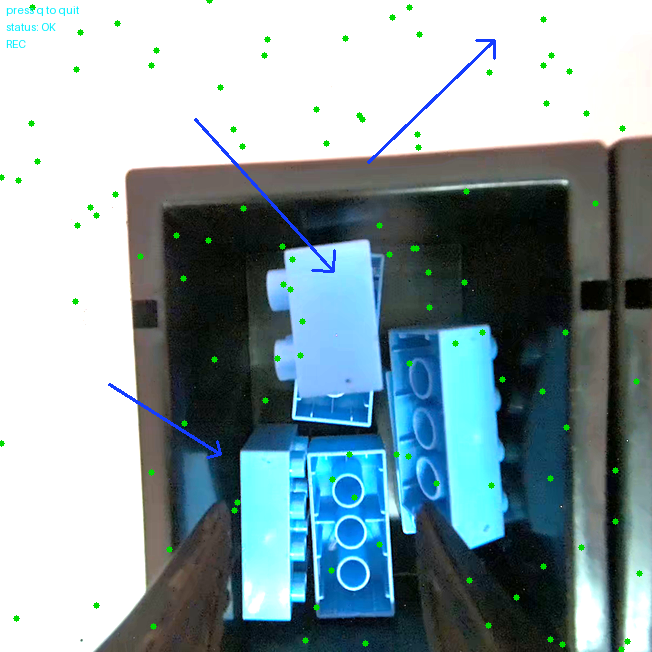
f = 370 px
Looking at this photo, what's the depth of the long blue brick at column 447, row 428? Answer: 11.4 cm
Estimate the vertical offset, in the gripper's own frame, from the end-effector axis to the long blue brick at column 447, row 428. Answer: Up 0.9 cm
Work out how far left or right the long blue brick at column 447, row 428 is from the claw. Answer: Right 3.9 cm
